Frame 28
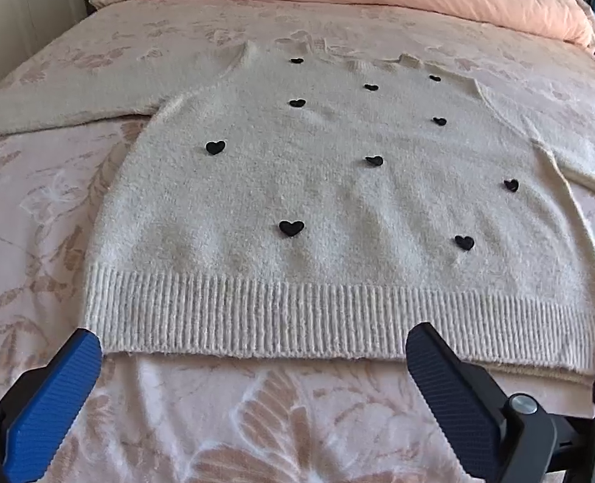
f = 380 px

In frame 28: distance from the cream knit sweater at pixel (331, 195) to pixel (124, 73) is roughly 37.2 cm
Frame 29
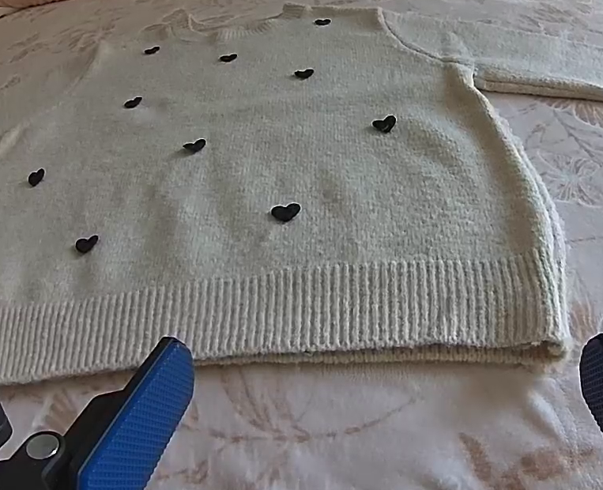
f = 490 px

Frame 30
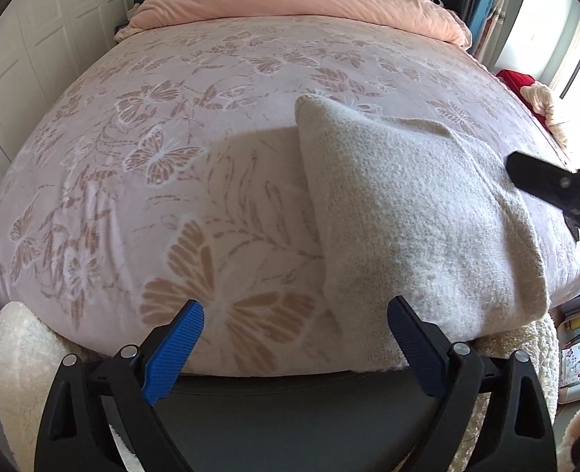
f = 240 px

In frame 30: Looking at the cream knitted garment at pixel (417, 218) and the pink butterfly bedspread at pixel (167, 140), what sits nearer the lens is the cream knitted garment.
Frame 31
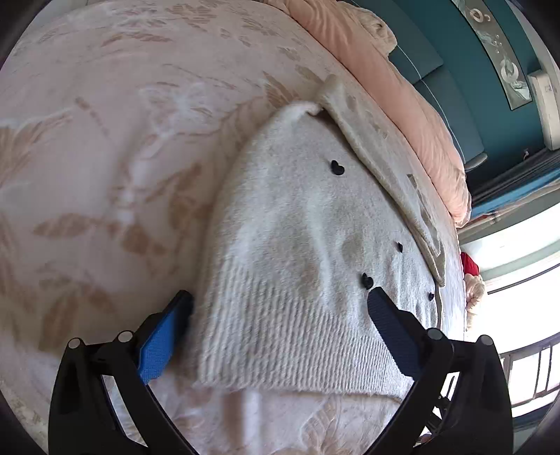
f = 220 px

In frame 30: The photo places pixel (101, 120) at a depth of 28.9 cm.
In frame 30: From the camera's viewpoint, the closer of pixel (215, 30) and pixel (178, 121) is pixel (178, 121).
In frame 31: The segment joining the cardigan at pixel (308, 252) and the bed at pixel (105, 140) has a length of 16.0 cm.
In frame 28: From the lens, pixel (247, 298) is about 25.4 cm away.
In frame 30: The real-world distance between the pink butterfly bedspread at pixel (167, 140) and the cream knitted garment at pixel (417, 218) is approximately 29.3 cm.
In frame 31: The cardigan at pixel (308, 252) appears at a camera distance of 15.8 cm.
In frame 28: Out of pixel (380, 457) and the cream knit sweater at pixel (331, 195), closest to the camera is pixel (380, 457).
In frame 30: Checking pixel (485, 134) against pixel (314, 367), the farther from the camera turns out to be pixel (485, 134).
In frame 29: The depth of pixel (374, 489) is 21.6 cm.
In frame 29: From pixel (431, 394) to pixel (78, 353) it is 20.5 cm.
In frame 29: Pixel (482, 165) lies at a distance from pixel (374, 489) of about 24.2 cm.
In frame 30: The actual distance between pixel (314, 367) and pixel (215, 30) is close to 84.1 cm.
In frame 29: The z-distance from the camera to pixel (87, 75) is 55.5 cm.
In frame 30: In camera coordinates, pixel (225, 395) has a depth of 17.6 cm.
